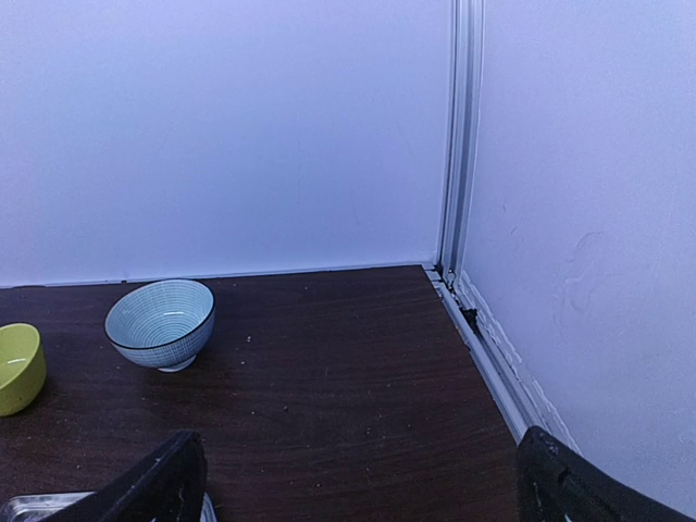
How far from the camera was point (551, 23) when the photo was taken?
0.785ft

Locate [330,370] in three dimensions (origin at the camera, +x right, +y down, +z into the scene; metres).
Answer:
(-0.021, 0.102, 0.329)

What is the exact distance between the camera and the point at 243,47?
1.208 ft

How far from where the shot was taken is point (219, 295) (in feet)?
1.43

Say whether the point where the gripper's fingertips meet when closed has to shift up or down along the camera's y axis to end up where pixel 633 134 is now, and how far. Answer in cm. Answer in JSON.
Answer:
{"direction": "up", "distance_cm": 13.8}

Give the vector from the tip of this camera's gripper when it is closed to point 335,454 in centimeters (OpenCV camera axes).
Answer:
(-1.5, 9.1, 15.7)

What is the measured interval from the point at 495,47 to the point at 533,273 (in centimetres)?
24.6

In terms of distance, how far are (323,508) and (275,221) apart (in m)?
0.35

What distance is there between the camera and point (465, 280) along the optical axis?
0.49 m

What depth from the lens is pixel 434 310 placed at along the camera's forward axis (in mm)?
412

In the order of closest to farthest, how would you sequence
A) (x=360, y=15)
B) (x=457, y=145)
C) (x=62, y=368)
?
(x=62, y=368) → (x=360, y=15) → (x=457, y=145)

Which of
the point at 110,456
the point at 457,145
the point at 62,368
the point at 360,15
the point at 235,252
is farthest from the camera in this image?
the point at 235,252

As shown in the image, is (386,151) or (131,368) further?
(386,151)

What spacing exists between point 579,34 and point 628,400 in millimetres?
279

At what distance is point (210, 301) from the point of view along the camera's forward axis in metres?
0.33

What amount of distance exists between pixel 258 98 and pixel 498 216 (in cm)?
31.1

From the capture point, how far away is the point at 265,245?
491 millimetres

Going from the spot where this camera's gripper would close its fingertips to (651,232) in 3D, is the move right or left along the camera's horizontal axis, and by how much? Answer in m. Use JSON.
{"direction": "right", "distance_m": 0.190}

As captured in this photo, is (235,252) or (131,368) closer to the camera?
(131,368)

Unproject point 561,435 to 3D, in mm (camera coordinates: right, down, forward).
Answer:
(189, 160, 272)

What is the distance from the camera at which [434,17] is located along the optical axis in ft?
1.23

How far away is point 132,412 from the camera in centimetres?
26.7

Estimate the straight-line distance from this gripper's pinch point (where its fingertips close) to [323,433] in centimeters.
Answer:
19.4

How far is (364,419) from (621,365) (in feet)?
0.67

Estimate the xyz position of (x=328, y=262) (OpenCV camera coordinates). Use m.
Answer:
(-0.034, 0.005, 0.515)

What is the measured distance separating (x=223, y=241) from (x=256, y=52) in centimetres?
24.9

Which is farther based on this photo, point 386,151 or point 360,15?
point 386,151
